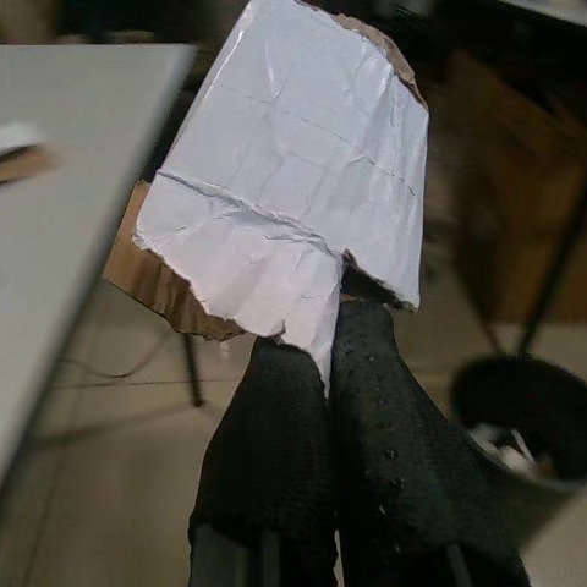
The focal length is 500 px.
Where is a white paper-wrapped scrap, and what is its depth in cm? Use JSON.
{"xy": [291, 174], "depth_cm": 9.9}
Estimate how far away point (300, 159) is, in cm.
10.1
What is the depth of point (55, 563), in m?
0.811
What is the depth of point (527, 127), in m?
1.073
